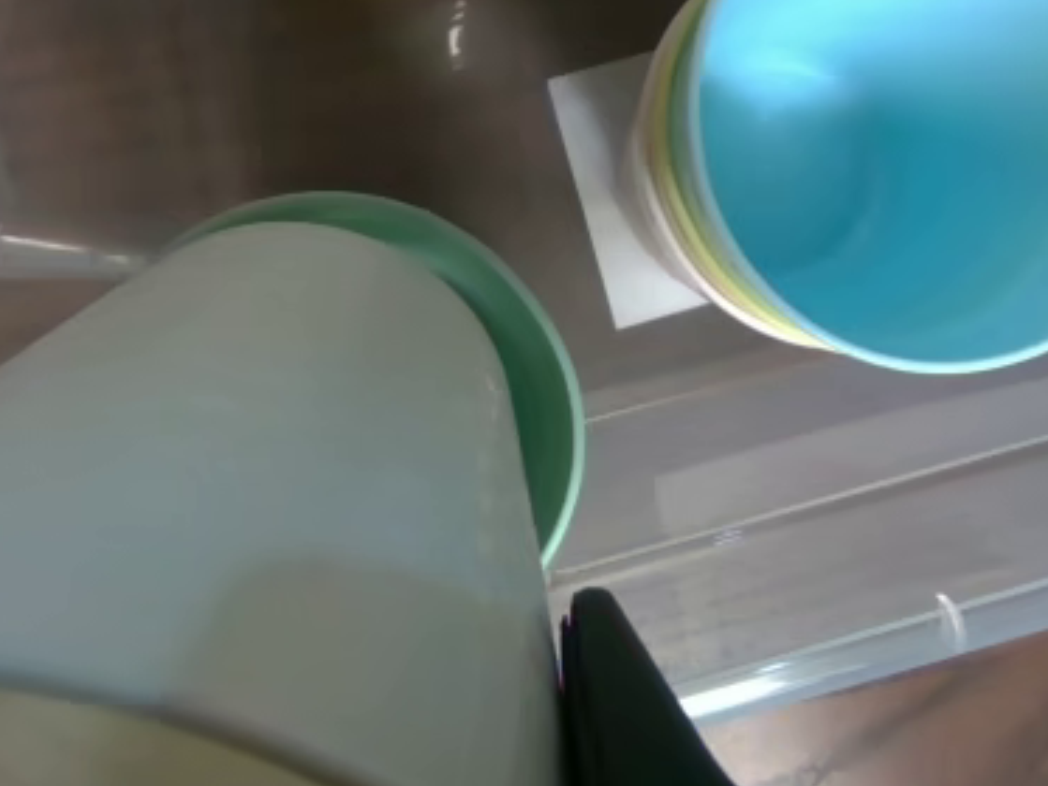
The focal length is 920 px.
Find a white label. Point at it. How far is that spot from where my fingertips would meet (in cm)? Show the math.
Where the fingertips would meet: at (516, 636), depth ≈ 9.5 cm
White label: at (605, 200), depth ≈ 25.4 cm
Forward = object depth - fingertip depth = 25.4 - 9.5 = 15.9 cm
Right of the fingertips ≈ 2.3 cm
Down from the fingertips ≈ -6.5 cm
Straight-line distance = √(forward² + right² + down²) = √(15.9² + 2.3² + (-6.5)²) = 17.3 cm
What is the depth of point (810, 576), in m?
0.267
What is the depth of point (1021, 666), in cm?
27.4
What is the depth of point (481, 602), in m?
0.074
